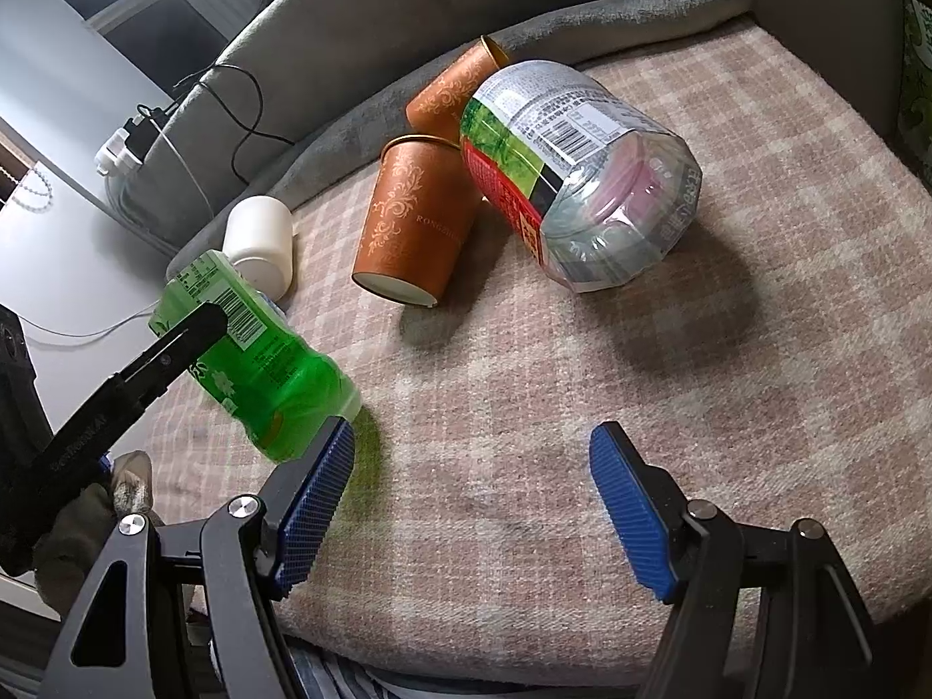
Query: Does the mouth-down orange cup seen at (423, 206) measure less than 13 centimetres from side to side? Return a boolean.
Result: true
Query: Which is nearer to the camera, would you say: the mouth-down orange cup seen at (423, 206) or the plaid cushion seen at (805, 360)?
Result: the plaid cushion
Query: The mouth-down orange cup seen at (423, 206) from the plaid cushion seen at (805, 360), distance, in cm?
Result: 19.7 centimetres
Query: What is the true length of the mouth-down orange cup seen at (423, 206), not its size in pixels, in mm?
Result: 97 millimetres
